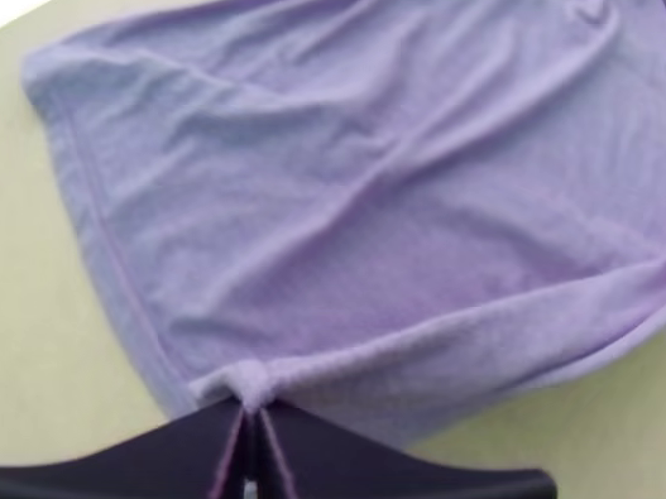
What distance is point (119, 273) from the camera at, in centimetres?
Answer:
21 centimetres.
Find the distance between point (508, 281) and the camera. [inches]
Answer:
9 inches.
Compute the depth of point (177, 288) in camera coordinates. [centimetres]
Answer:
21 centimetres.
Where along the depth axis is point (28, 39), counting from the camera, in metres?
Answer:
0.26 metres.
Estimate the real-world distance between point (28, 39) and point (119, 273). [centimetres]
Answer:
24 centimetres.
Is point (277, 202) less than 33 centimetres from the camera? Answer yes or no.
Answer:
Yes.
